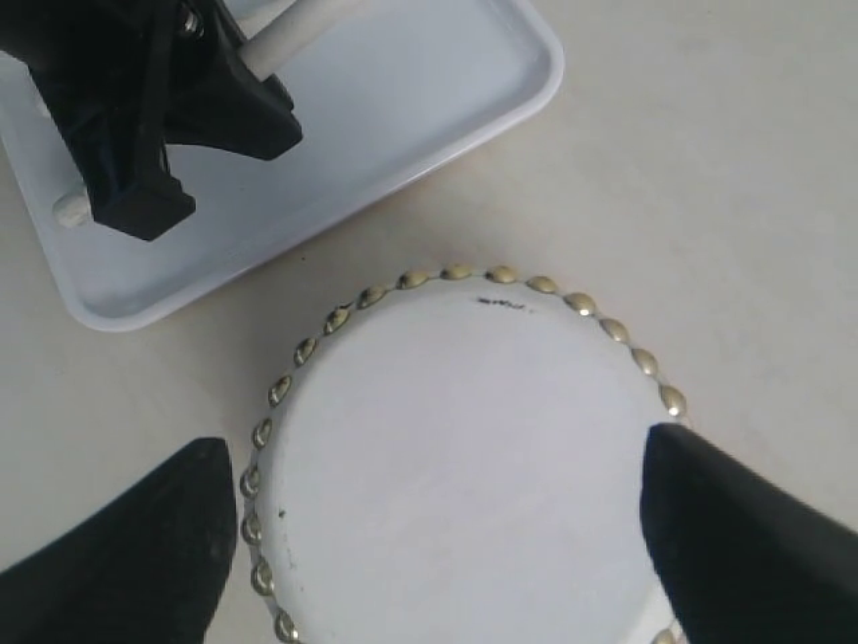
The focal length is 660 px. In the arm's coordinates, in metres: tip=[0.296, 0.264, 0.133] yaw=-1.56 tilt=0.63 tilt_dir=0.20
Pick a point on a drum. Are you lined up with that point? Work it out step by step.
Drum: at (443, 476)
Going straight down, the gripper lands at: (454, 479)
Error right in the picture ≈ -0.003 m
Error up in the picture ≈ 0.001 m
Picture right, in the arm's axes = (cos(yaw), sin(yaw)) = (cos(-1.56), sin(-1.56)) = (0.011, -1.000)
Picture up, in the arm's axes = (-sin(yaw), cos(yaw)) = (1.000, 0.011)
Move = error right × picture right + error up × picture up = -0.003 × (0.011, -1.000) + 0.001 × (1.000, 0.011) = (0.001, 0.003) m
Goal = tip + move = (0.296, 0.264) + (0.001, 0.003) = (0.297, 0.267) m
Distance to move = √(0.001² + 0.003²) = 0.003 m
Lined up (within 0.02 m)? 0.003 < 0.02, so yes
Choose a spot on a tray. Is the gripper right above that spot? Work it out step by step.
Tray: at (412, 81)
Going straight down, the gripper lands at: (454, 479)
Error right in the picture ≈ -0.031 m
Error up in the picture ≈ 0.191 m
Picture right, in the arm's axes = (cos(yaw), sin(yaw)) = (cos(-1.56), sin(-1.56)) = (0.011, -1.000)
Picture up, in the arm's axes = (-sin(yaw), cos(yaw)) = (1.000, 0.011)
Move = error right × picture right + error up × picture up = -0.031 × (0.011, -1.000) + 0.191 × (1.000, 0.011) = (0.191, 0.033) m
Goal = tip + move = (0.296, 0.264) + (0.191, 0.033) = (0.487, 0.297) m
Distance to move = √(0.191² + 0.033²) = 0.194 m
Lined up (within 0.02 m)? 0.194 ≥ 0.02, so no
